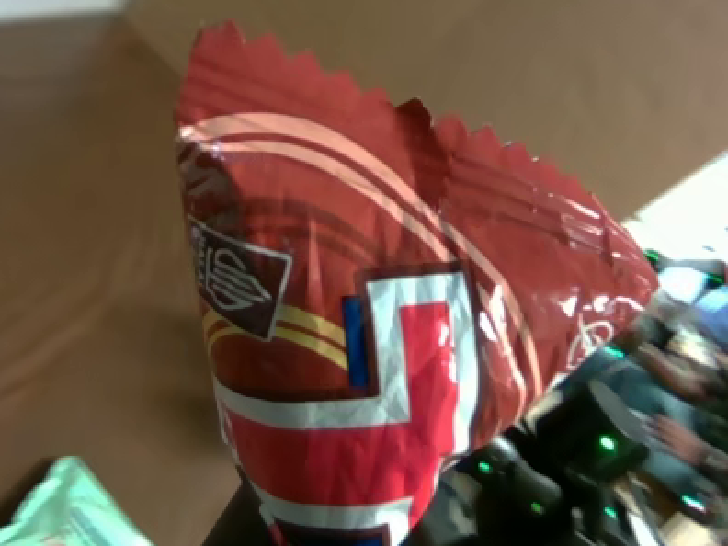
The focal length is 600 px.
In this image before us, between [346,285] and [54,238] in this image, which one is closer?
[346,285]

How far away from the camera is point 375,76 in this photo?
0.936 m

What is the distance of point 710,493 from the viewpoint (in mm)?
1664

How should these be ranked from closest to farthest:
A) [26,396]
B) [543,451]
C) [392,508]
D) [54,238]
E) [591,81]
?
[392,508]
[26,396]
[543,451]
[54,238]
[591,81]

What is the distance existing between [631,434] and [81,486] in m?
0.407

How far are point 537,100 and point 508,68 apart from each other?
64 millimetres

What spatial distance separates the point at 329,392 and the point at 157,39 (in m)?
1.057

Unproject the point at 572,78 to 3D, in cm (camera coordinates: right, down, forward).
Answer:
(30.0, -28.3, 88.8)

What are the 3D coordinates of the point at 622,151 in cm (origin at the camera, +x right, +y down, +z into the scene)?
(38.3, -18.2, 92.4)

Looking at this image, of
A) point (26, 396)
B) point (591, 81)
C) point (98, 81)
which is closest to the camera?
point (26, 396)

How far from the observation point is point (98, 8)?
0.913 meters

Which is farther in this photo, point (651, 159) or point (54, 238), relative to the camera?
point (651, 159)

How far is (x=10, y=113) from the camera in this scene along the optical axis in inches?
24.02

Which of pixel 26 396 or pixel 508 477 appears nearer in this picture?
pixel 26 396

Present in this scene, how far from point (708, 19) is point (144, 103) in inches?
30.85

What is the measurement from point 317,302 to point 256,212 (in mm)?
12

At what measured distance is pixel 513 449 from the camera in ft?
1.631

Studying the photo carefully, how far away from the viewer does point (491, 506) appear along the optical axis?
1.707ft

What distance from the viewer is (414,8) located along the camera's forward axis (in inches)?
34.72

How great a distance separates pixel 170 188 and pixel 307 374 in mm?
739

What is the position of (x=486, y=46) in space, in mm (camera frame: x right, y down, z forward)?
(177, -333, 888)

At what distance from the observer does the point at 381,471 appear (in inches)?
2.50

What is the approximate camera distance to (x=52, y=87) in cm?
69.6
